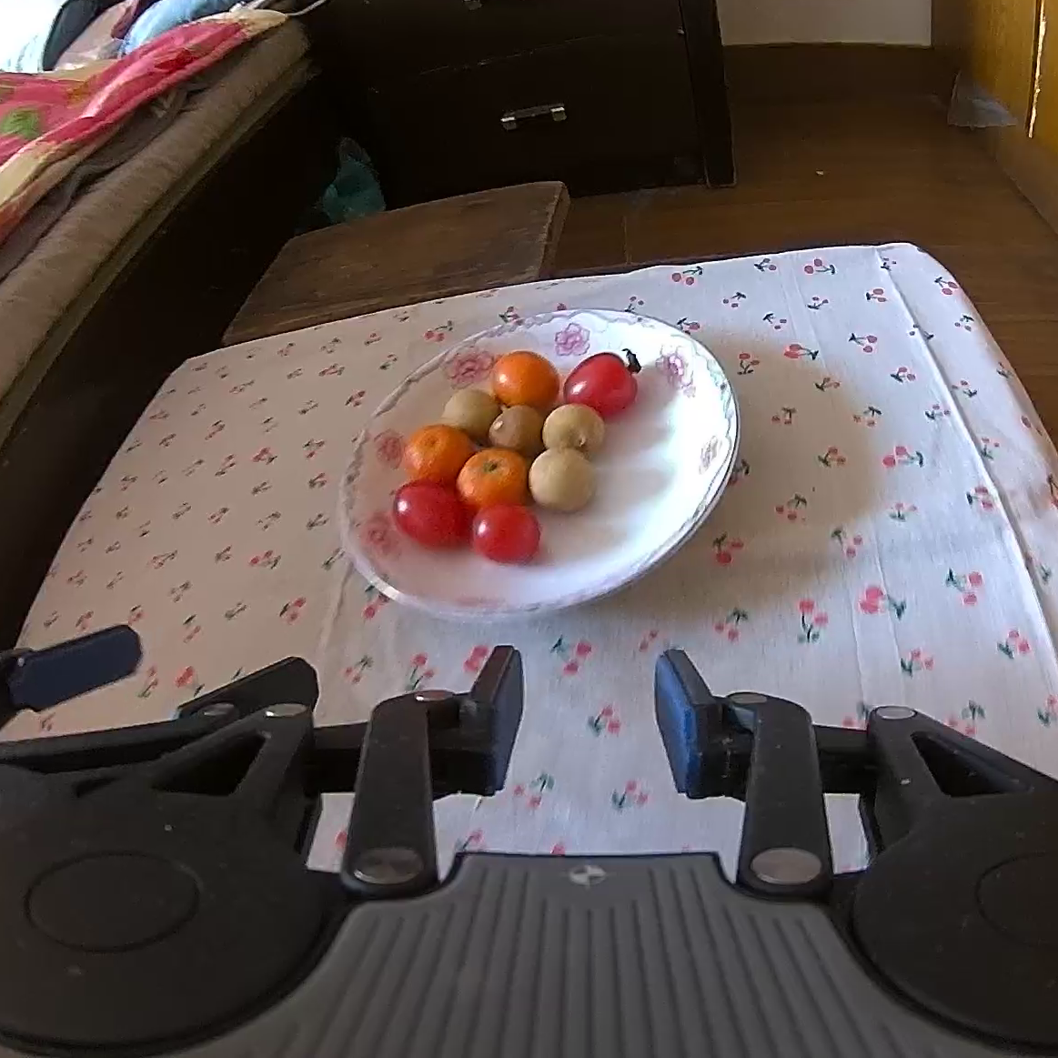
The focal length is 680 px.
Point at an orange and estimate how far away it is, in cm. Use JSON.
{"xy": [496, 477], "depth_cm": 29.6}
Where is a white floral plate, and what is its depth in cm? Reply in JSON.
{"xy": [668, 456], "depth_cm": 30.8}
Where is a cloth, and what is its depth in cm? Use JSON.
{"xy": [895, 547], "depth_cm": 25.9}
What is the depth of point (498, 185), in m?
0.955
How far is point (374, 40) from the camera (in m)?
0.753
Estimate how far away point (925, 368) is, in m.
0.314
